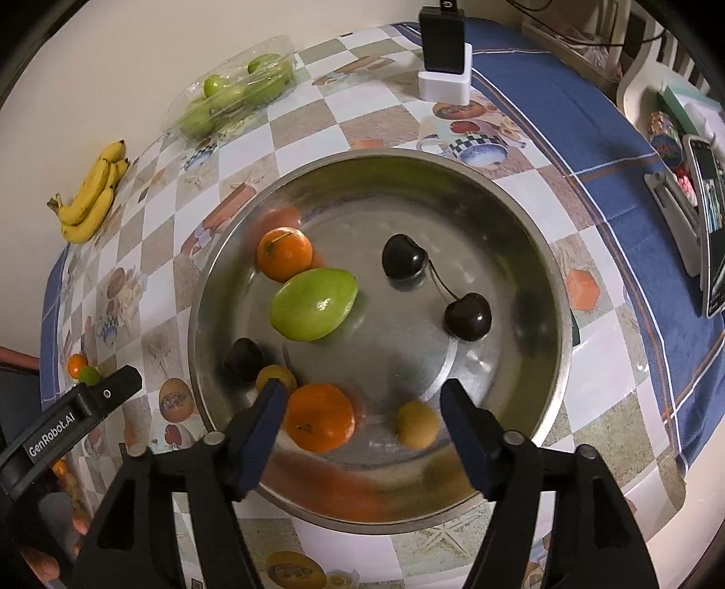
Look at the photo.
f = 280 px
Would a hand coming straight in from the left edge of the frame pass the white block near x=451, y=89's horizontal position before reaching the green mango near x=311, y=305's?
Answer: no
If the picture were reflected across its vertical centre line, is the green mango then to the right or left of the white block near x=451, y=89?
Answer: right
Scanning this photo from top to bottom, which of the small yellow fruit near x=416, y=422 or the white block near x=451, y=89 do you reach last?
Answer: the small yellow fruit
